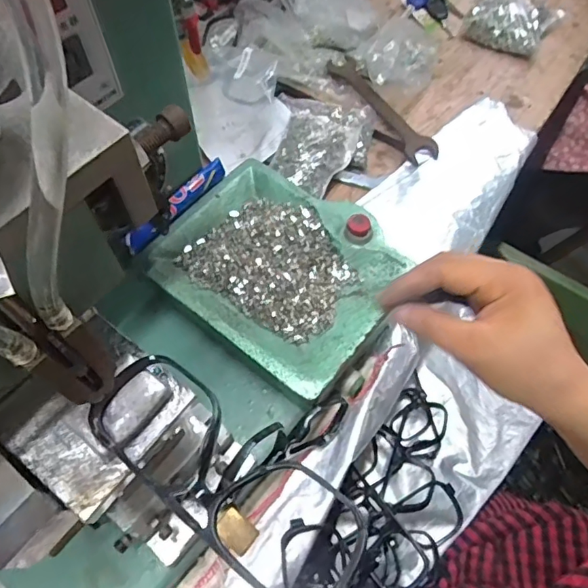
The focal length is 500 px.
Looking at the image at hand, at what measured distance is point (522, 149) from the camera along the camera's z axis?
66.9 centimetres

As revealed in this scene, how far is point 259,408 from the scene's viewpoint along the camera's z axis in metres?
0.394

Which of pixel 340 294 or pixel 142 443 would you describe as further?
pixel 340 294

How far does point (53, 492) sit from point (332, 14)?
66.9 centimetres

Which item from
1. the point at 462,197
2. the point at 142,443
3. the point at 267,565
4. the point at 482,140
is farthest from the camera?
the point at 482,140

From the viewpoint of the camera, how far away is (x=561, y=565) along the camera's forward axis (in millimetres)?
438

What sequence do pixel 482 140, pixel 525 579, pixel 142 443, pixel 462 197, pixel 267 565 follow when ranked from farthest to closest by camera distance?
pixel 482 140 > pixel 462 197 > pixel 525 579 > pixel 267 565 > pixel 142 443

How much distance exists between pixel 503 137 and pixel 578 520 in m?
0.466

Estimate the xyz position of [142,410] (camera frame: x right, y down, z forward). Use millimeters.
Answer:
(-72, 56, 238)

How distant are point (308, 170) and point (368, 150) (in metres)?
0.121

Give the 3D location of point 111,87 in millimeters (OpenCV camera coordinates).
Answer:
(-114, -129, 311)

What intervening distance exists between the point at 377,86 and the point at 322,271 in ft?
1.106

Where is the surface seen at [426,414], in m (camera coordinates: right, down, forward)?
(0.159, 0.144, 0.597)

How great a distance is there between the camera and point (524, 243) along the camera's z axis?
7.176 ft

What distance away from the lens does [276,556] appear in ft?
1.252

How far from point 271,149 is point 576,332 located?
134.2 cm

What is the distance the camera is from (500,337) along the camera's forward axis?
0.973ft

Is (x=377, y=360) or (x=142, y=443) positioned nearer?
(x=142, y=443)

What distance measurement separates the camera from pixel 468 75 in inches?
29.22

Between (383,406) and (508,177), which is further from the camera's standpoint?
(508,177)

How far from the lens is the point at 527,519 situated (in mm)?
475

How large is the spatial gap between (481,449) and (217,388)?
347mm

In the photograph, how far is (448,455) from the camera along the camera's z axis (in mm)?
563
